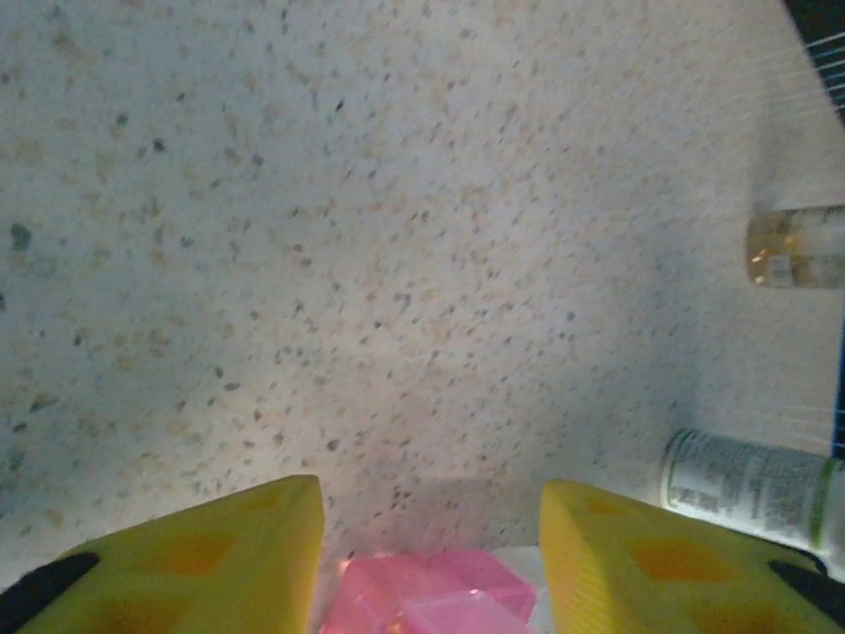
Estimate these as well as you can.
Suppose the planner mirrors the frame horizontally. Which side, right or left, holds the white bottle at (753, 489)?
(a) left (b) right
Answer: a
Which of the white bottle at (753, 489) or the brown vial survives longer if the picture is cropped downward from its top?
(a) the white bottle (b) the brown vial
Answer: a
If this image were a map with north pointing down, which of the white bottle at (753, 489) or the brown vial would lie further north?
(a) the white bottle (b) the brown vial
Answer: a
